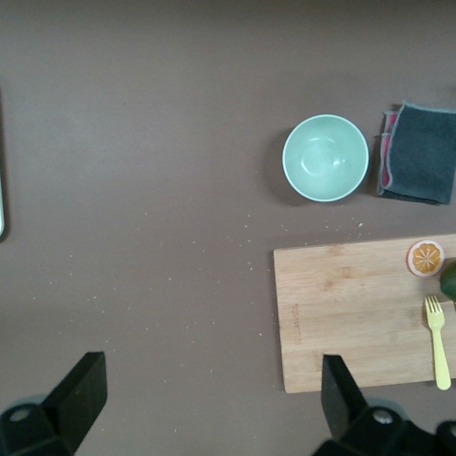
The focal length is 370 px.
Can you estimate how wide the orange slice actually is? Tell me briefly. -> Roughly 5.7 cm.
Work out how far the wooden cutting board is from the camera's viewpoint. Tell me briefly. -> It's about 57.6 cm away.
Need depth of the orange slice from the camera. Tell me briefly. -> Approximately 56.4 cm.
